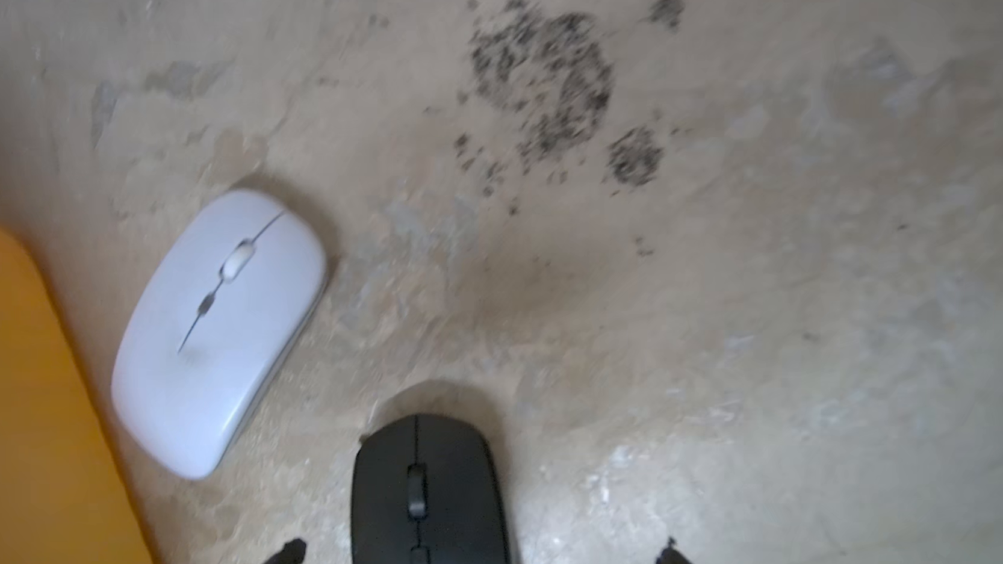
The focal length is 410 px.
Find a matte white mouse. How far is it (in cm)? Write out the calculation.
Location: (235, 288)
Edges: (141, 446), (284, 207)
Span in the image = √((284 − 141)² + (446 − 207)²) = 279 px
True span ≈ 10.5 cm
Distance = focal length × true span / span in the image = 410 × 10.5 / 279 = 15.4 cm
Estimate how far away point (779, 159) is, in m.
0.141
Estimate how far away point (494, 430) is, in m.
0.159
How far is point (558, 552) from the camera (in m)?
0.158
